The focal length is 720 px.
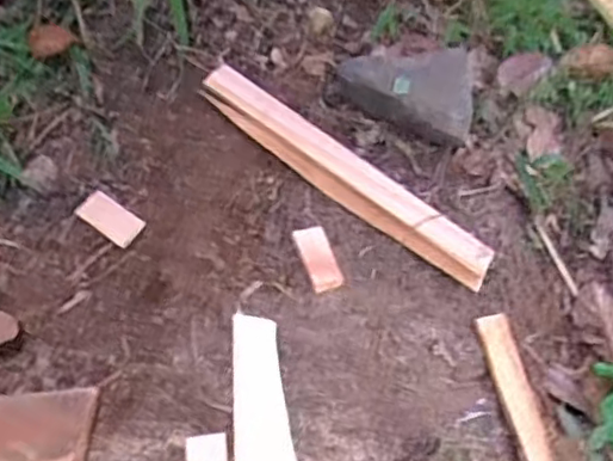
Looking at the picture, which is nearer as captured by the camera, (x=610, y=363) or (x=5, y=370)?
(x=5, y=370)

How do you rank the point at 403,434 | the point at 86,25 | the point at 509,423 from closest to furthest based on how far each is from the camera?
the point at 403,434 → the point at 509,423 → the point at 86,25

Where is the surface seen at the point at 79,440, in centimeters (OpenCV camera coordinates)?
(-20.9, 19.3, 69.8)

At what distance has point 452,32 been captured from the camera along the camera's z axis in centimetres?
99.5

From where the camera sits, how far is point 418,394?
76.5 centimetres

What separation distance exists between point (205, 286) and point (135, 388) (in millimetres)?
125

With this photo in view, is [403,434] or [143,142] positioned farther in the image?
[143,142]

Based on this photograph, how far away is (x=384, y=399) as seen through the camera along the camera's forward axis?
0.752m

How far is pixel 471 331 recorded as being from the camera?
826 millimetres

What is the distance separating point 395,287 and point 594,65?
51.2cm

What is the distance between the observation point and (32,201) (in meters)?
0.848

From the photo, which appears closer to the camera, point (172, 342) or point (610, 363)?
point (172, 342)

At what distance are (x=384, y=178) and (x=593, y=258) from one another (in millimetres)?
370

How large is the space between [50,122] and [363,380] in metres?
0.476

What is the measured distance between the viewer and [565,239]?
1.005m

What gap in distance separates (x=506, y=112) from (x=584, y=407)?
398 millimetres

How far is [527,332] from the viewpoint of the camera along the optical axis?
0.912 metres

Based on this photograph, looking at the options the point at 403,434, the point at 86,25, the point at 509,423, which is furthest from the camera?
the point at 86,25

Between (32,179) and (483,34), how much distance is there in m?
0.643

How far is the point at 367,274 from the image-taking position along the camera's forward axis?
81.5 cm

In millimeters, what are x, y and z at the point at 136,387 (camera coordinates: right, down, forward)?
(-166, 153, 731)

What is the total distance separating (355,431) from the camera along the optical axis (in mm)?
724

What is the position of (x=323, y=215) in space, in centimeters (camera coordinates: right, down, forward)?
(2.1, -1.8, 83.7)
